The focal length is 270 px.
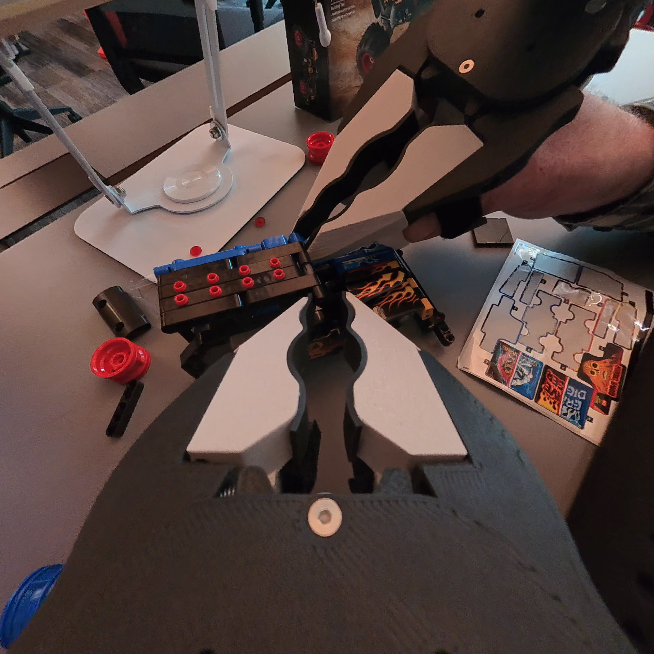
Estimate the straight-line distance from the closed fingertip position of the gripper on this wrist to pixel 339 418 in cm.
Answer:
8.7

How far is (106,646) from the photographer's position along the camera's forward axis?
0.037m

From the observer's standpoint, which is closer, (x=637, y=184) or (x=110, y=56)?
(x=637, y=184)

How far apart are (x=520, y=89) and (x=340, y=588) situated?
0.167 m

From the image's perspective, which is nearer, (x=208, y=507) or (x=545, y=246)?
(x=208, y=507)

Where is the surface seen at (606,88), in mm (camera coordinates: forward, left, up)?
(348, -354, 303)

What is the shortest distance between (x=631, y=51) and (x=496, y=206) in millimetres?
513

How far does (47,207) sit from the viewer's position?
30.8 cm

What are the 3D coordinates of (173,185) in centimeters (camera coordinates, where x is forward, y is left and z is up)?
(29.5, 16.5, 15.2)

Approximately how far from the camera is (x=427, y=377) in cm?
8.4

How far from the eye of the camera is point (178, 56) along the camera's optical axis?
86.1 cm

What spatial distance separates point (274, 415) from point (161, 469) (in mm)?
27

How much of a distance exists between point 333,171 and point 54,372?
259mm

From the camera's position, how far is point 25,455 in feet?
0.624

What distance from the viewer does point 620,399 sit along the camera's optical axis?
180 millimetres

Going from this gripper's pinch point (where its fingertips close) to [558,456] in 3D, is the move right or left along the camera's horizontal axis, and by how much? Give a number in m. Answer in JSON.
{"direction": "right", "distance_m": 0.144}

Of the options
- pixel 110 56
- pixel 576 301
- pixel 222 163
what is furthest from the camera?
pixel 110 56

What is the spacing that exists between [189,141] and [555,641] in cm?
45.9

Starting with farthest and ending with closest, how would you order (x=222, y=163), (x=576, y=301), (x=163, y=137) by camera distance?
(x=163, y=137)
(x=222, y=163)
(x=576, y=301)

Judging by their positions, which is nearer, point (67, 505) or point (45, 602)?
point (45, 602)

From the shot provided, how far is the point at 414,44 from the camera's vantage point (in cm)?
13.4

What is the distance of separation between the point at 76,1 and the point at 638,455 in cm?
39.8

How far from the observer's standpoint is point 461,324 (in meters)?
0.215

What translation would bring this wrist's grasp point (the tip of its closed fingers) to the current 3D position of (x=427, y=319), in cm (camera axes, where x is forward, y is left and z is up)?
(3.8, -6.9, -1.0)

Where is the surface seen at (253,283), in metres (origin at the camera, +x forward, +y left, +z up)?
(0.140, 0.037, 0.022)

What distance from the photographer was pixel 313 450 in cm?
17.8

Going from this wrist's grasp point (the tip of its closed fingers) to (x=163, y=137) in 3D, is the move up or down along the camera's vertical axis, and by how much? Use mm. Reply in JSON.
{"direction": "up", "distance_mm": 233}
